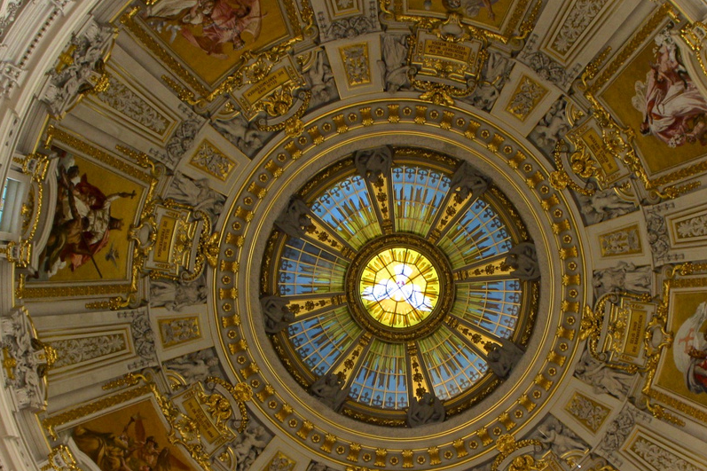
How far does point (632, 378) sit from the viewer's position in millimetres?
30811

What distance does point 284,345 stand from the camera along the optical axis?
114 feet

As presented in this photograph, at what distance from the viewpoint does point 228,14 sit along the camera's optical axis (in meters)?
29.0

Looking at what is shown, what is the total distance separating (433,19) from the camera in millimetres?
30885

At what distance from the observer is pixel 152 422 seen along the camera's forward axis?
30.5m

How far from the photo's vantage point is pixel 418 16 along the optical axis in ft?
101

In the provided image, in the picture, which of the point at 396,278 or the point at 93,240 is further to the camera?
the point at 396,278

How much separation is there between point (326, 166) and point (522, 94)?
8.23 metres

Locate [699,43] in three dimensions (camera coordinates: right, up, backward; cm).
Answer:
(1004, 551, -2444)

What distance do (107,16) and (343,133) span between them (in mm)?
11309

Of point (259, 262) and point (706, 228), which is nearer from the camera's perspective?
point (706, 228)

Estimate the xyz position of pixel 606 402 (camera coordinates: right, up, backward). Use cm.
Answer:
(974, -640, -3131)

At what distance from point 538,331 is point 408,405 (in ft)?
20.6

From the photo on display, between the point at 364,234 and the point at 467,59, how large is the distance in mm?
8478

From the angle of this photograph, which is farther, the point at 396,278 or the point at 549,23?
the point at 396,278

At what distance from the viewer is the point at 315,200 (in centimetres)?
3470

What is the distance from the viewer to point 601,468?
3031cm

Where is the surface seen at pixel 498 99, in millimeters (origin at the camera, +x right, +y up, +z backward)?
(5562, 5112, -32535)

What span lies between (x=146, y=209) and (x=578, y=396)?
1777 cm

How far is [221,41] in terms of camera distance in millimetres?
29814

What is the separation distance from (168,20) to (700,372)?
21.3 meters
